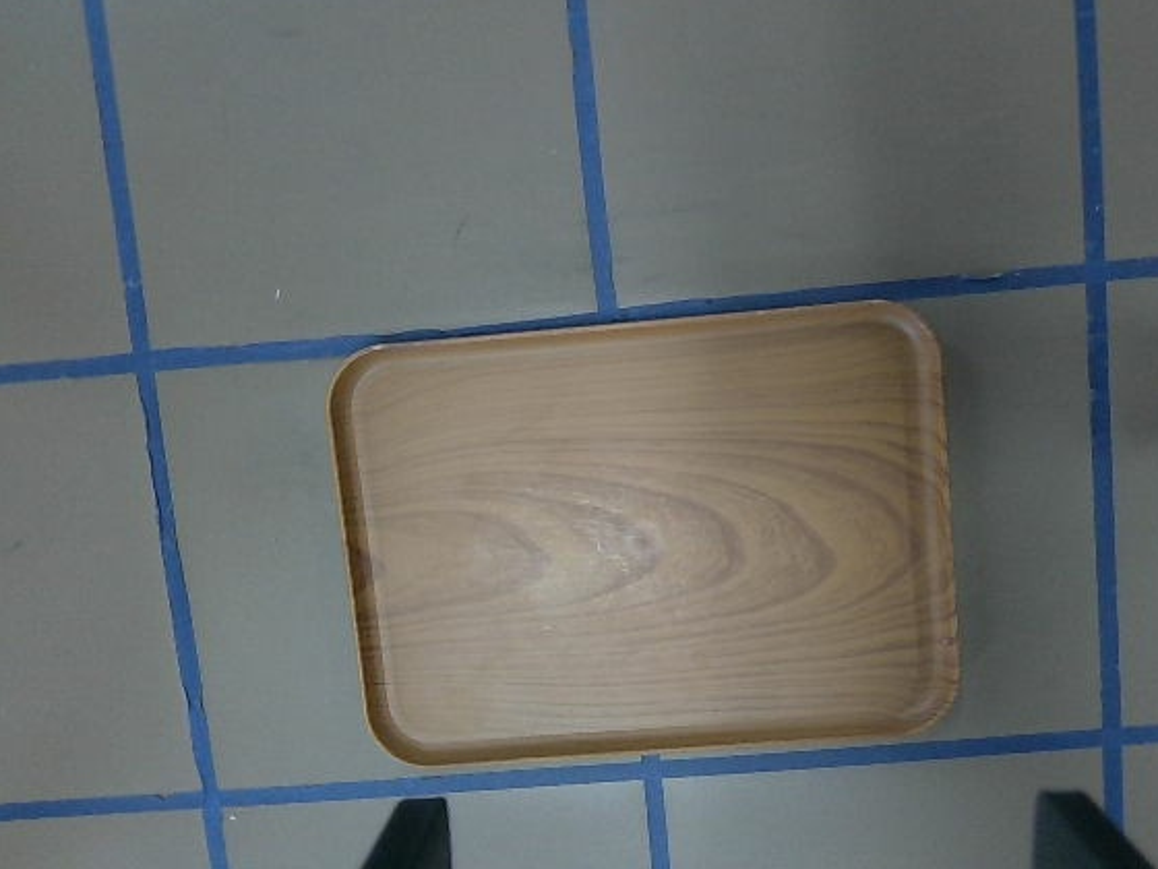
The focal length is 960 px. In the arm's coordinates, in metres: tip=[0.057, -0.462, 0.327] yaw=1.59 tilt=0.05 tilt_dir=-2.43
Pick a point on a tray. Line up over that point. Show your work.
Tray: pixel (646, 536)
Going straight down, the gripper lands at: (713, 538)
Gap right in the picture: about -0.035 m
Gap up in the picture: about 0.001 m
Picture right, in the arm's axes = (cos(yaw), sin(yaw)) = (cos(1.59), sin(1.59)) = (-0.019, 1.000)
Picture up, in the arm's axes = (-sin(yaw), cos(yaw)) = (-1.000, -0.019)
Move = gap right * picture right + gap up * picture up = -0.035 * (-0.019, 1.000) + 0.001 * (-1.000, -0.019) = (0.000, -0.035) m
New position = tip + move = (0.057, -0.462) + (0.000, -0.035) = (0.057, -0.497) m
Distance to move = sqrt(0.000^2 + (-0.035)^2) = 0.035 m
Lined up before the move (within 0.02 m)? 0.035 >= 0.02, so no
